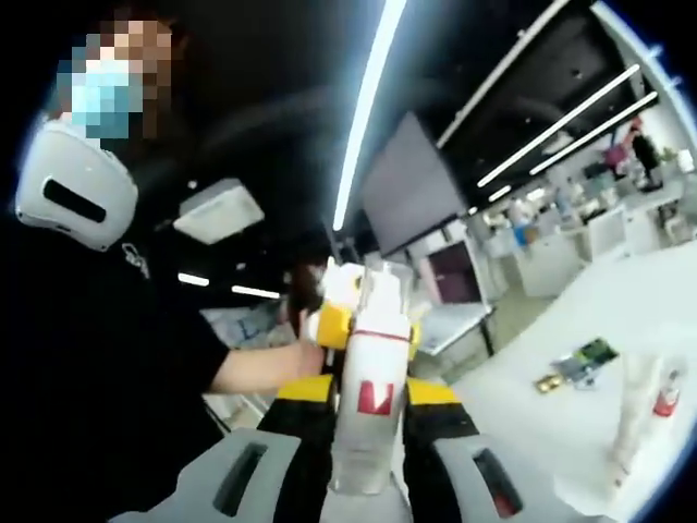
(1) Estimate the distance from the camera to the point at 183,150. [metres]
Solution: roughly 1.51 m
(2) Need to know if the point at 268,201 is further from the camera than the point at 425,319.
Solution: yes
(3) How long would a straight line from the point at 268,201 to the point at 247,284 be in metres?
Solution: roughly 3.06 m
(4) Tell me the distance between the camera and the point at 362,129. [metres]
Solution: roughly 2.00 m
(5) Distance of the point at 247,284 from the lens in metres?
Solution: roughly 5.33 m
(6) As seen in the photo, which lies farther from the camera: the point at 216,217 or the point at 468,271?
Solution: the point at 216,217
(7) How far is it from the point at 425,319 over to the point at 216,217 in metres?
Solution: roughly 2.57 m
